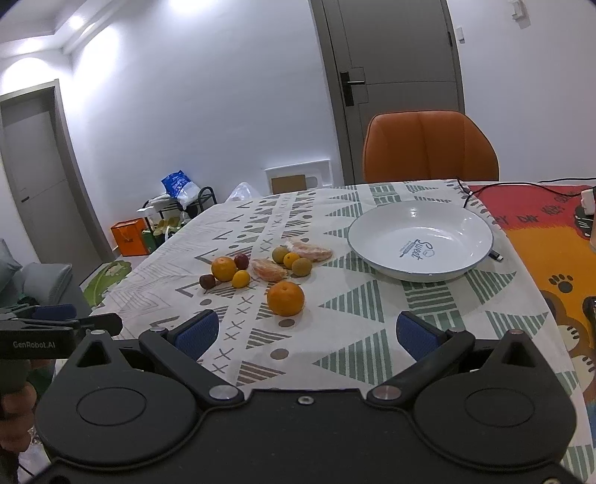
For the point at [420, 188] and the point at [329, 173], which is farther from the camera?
the point at [329, 173]
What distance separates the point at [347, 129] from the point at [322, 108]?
approx. 22.0 cm
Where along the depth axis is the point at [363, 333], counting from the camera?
approx. 27.6 cm
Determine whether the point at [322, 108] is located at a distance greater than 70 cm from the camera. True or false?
true
